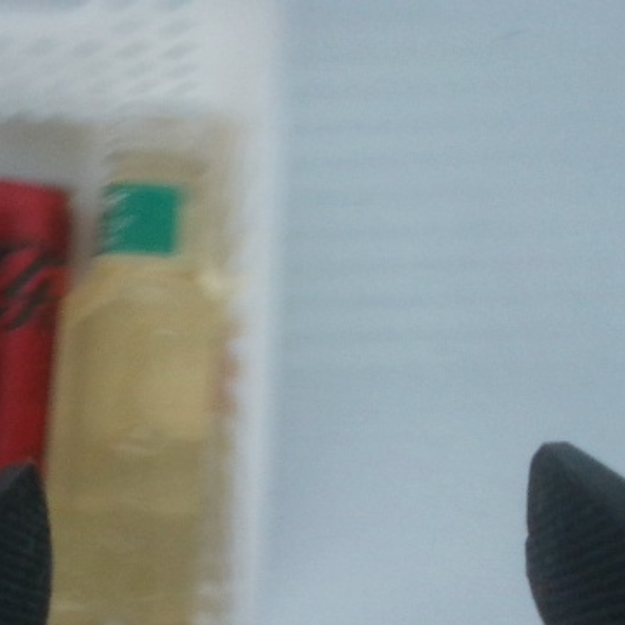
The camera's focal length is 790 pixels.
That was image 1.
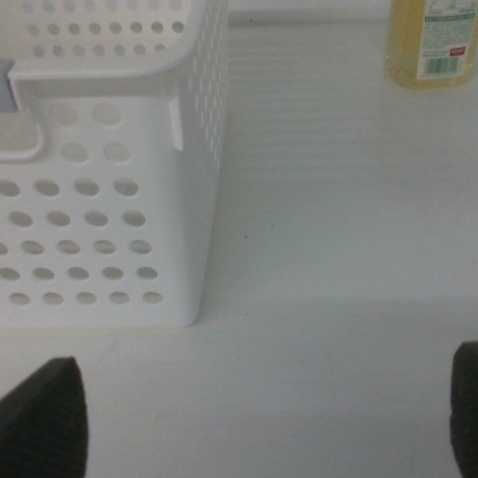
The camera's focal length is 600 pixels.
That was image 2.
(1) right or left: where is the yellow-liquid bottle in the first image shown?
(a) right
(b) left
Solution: b
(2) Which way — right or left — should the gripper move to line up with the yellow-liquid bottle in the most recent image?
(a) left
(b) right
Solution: b
